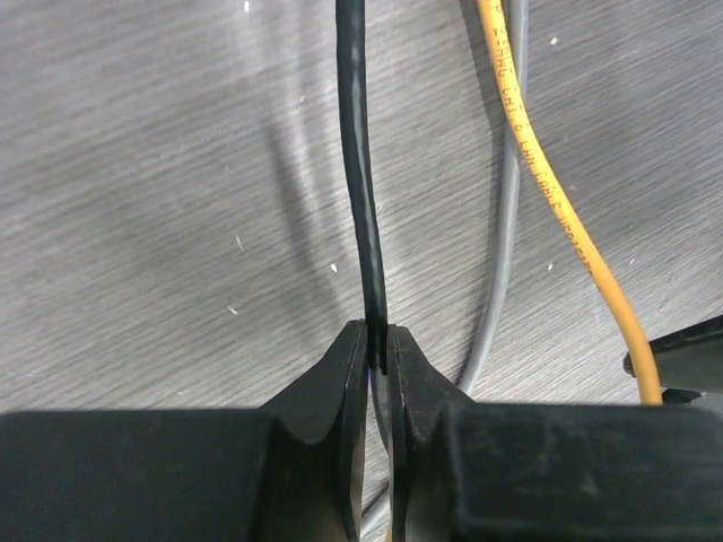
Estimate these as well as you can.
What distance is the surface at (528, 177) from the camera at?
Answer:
~0.177 meters.
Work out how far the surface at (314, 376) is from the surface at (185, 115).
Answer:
~0.077 meters.
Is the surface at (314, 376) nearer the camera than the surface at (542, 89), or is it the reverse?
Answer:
The surface at (314, 376).
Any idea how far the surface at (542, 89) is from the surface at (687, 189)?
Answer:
~0.101 meters.
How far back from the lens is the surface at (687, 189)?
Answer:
~0.213 meters.
